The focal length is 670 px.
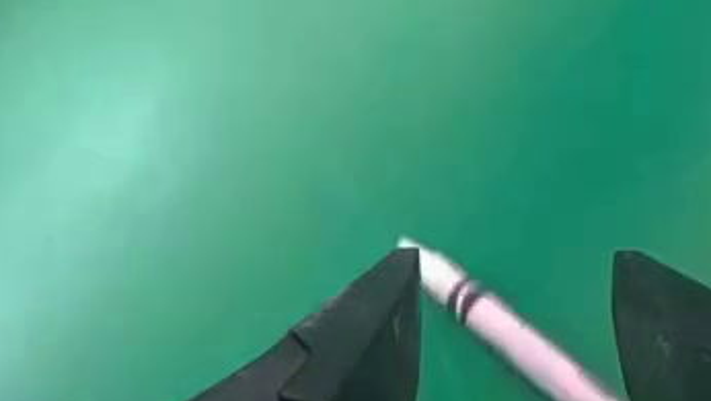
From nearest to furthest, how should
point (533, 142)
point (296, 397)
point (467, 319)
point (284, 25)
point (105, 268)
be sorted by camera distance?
point (296, 397), point (467, 319), point (533, 142), point (105, 268), point (284, 25)

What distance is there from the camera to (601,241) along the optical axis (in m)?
0.16

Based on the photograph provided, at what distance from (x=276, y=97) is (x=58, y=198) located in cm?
7.5

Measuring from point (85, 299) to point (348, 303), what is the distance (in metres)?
0.14

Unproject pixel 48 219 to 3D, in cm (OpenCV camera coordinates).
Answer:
(-9.4, 0.5, 22.3)

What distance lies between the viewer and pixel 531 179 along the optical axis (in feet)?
0.58

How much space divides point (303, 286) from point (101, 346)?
0.185ft

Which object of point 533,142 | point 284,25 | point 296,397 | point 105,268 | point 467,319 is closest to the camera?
point 296,397

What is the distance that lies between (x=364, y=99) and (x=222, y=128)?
0.155 feet

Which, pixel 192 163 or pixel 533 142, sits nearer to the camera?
pixel 533 142

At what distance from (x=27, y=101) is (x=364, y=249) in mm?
151

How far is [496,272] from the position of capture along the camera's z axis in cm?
16.5

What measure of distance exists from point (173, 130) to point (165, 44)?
0.146 feet

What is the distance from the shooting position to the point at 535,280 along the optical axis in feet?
0.53

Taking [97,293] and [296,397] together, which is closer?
[296,397]

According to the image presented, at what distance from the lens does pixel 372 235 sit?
182 millimetres

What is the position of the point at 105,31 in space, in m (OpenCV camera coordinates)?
(-0.094, -0.065, 0.269)

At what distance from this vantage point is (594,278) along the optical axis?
0.511ft

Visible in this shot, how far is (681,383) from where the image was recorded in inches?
2.98

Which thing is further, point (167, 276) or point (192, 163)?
point (192, 163)

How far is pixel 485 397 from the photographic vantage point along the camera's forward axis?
150mm

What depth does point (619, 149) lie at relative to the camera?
17.2cm

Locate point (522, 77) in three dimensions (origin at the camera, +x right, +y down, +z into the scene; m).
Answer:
(0.051, -0.037, 0.196)
